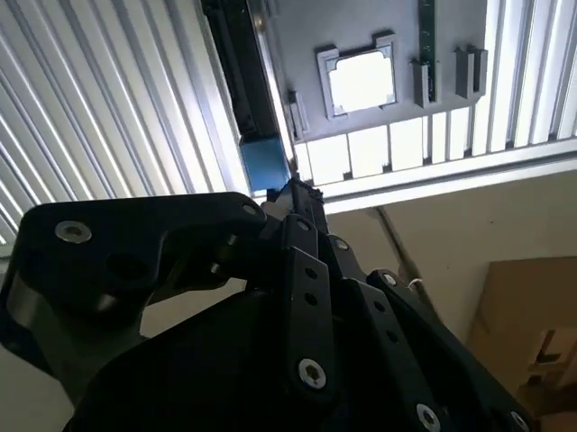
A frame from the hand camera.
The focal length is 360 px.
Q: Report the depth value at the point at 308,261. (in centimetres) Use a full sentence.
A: The point at 308,261 sits 9.5 cm from the camera.
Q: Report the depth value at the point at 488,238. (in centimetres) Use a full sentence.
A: The point at 488,238 sits 133.6 cm from the camera.
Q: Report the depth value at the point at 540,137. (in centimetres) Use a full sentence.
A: The point at 540,137 sits 33.8 cm from the camera.
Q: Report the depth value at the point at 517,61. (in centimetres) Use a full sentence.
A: The point at 517,61 sits 30.3 cm from the camera.
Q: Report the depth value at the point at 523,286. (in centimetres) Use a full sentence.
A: The point at 523,286 sits 132.2 cm from the camera.
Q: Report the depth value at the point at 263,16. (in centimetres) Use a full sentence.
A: The point at 263,16 sits 15.9 cm from the camera.
